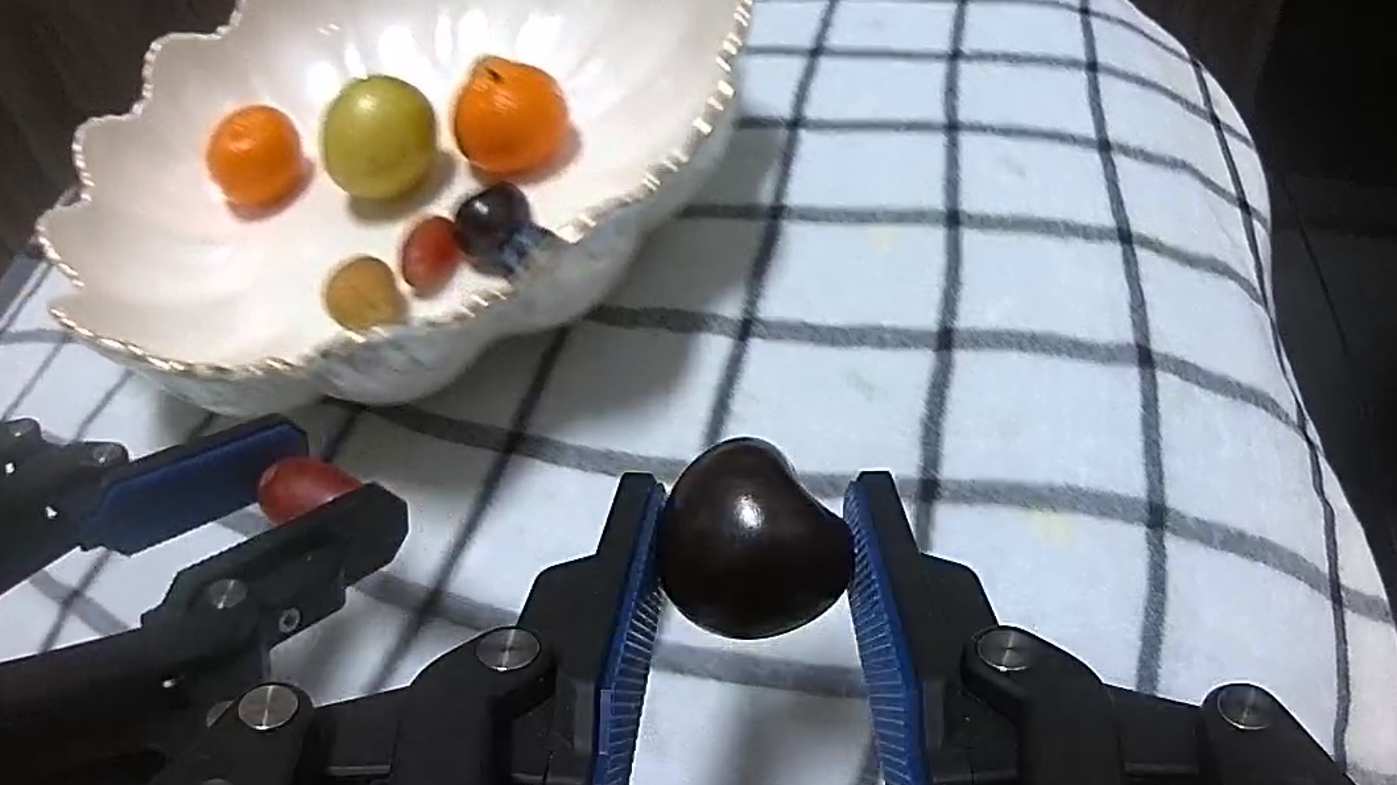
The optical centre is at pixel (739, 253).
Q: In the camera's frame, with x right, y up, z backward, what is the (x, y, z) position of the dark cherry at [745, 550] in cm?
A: (-0.1, -3.6, -10.2)
